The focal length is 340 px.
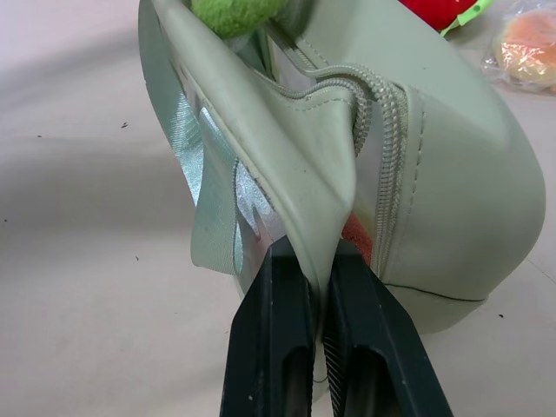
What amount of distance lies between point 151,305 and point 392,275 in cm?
15.9

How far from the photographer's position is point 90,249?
23.6 centimetres

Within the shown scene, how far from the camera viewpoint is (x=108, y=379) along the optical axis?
7.29 inches

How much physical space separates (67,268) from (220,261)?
12.7 cm

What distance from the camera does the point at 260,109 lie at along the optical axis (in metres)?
0.08

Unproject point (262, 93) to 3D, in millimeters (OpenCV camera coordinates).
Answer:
(-3, -29, 86)

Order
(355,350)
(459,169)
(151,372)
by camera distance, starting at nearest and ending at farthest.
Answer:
(355,350) < (459,169) < (151,372)

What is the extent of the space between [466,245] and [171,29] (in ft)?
0.33

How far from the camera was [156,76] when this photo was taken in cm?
16.8

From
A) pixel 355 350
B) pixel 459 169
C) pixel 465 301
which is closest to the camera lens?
pixel 355 350

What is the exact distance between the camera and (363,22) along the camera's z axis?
0.329 ft

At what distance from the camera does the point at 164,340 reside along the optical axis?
196 mm

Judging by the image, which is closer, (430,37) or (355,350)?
(355,350)

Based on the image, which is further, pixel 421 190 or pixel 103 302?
pixel 103 302

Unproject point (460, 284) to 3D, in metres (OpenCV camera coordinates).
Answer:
(0.059, 0.024, 0.107)

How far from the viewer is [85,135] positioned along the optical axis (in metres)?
0.31

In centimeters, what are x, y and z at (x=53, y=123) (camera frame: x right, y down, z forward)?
(-21.2, -8.1, 32.7)

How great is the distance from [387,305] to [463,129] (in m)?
0.05

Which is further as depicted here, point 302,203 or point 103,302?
point 103,302

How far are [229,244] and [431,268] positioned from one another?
8.7 cm

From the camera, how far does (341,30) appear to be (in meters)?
0.10

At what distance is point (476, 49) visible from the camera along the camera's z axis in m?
0.37

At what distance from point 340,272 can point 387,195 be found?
1.03 inches
